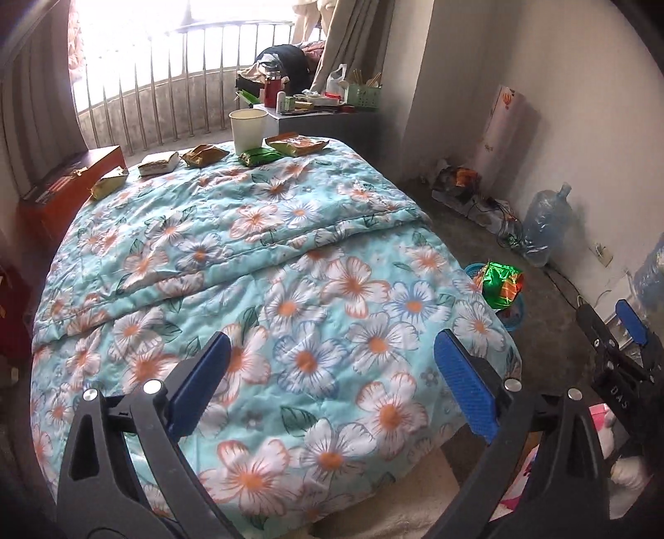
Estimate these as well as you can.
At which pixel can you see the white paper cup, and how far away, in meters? (249, 131), 0.403 m
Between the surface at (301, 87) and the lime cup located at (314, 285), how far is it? Not in this picture.
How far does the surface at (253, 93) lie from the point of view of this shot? About 1.367 m.
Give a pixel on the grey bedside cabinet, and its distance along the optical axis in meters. (332, 120), 1.077 m
